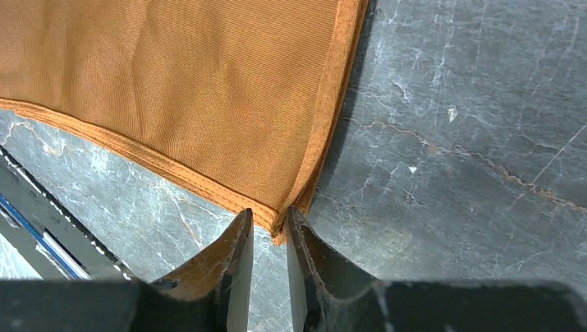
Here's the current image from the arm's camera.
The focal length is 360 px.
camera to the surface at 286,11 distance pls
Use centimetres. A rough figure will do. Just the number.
14
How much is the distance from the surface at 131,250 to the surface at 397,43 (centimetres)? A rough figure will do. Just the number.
22
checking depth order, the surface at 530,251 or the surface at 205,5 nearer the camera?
surface at 530,251
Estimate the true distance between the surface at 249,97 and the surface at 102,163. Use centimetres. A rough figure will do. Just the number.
14
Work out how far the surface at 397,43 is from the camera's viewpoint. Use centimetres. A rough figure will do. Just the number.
13
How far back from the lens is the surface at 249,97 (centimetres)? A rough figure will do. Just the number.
16
